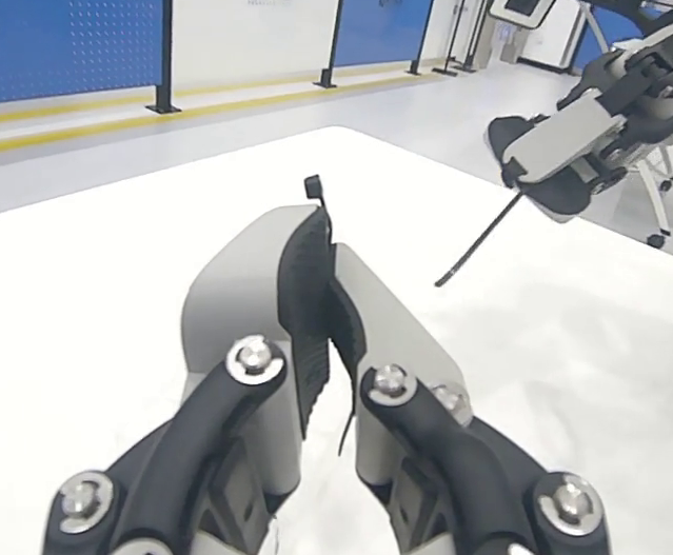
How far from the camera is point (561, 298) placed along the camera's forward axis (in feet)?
1.563

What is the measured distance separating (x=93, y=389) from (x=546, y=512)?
0.940 feet

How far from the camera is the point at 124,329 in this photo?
0.344 m

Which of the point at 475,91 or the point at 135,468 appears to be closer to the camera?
the point at 135,468

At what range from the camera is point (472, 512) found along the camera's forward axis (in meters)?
0.070

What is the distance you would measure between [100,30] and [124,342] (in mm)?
2160

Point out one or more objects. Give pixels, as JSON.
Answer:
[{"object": "thin black zip tie strand", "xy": [475, 242]}]

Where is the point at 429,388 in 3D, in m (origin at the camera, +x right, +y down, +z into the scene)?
(0.016, 0.019, 0.091)

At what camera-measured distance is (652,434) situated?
0.350m

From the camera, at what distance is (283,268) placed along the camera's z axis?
4.18 inches

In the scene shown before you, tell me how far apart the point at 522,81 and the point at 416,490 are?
499.1cm

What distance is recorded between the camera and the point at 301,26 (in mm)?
3013

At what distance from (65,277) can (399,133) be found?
2723 millimetres

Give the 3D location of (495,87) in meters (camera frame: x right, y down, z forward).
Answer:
(1.335, -1.590, 4.166)

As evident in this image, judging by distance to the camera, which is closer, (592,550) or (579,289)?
(592,550)

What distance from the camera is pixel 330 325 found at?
122 millimetres

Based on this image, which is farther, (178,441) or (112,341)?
(112,341)

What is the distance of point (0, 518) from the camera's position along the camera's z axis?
0.225 m
